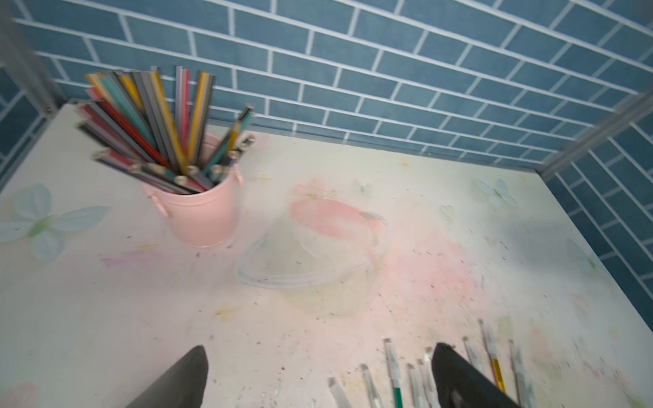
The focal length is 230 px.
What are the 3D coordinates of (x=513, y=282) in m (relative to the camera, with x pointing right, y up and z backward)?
(0.360, -0.114, -0.426)

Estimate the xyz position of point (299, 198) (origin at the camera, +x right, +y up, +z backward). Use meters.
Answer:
(-0.035, 0.028, -0.390)

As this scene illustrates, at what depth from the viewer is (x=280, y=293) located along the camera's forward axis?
309 mm

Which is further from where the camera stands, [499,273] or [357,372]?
[499,273]

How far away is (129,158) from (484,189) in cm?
66.3

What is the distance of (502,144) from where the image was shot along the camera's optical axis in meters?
0.590

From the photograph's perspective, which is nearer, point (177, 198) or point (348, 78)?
point (177, 198)

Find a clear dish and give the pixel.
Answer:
(310, 254)

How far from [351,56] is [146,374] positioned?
49.8 centimetres

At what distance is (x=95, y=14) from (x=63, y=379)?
436 mm

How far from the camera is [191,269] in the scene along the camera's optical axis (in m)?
0.293

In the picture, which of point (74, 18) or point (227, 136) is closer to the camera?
point (227, 136)

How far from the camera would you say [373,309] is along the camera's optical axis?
1.085ft

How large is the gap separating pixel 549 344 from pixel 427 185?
1.061ft

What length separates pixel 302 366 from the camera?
0.903 feet

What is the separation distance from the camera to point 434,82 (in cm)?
44.3

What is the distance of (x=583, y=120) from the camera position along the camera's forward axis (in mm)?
552

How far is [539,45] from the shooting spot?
406mm

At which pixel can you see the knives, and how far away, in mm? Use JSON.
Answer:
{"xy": [394, 367], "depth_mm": 300}
